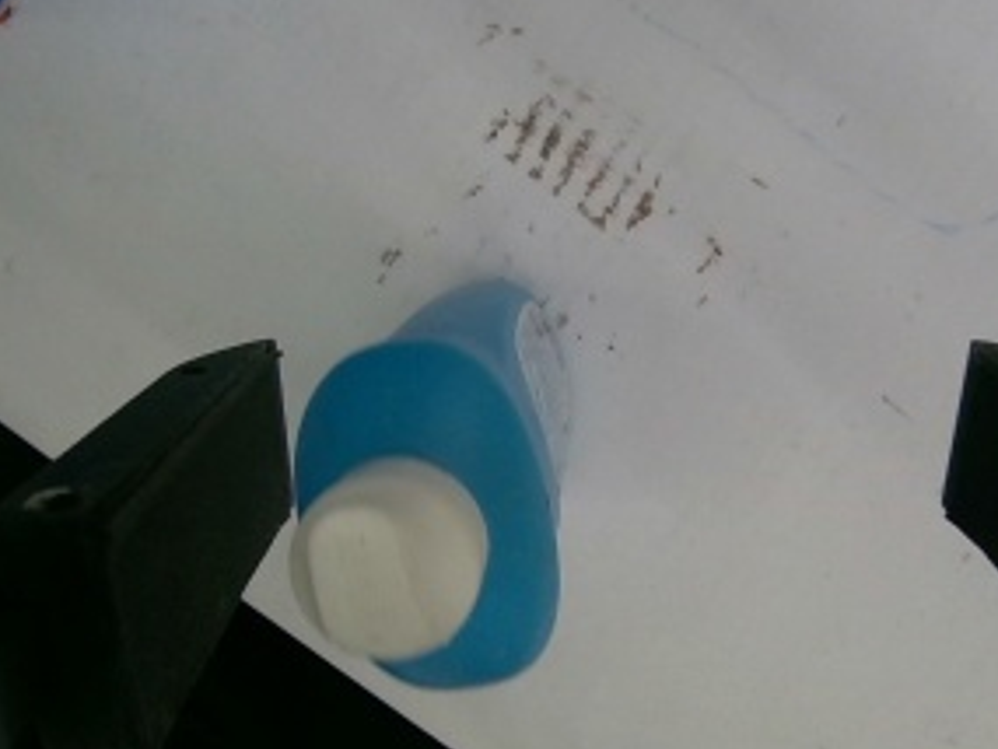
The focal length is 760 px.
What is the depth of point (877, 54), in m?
0.29
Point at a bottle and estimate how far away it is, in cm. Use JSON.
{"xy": [435, 428], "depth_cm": 14.6}
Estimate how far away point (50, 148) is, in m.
0.32
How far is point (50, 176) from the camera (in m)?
0.32
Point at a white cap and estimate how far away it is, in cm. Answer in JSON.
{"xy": [390, 551], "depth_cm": 11.8}
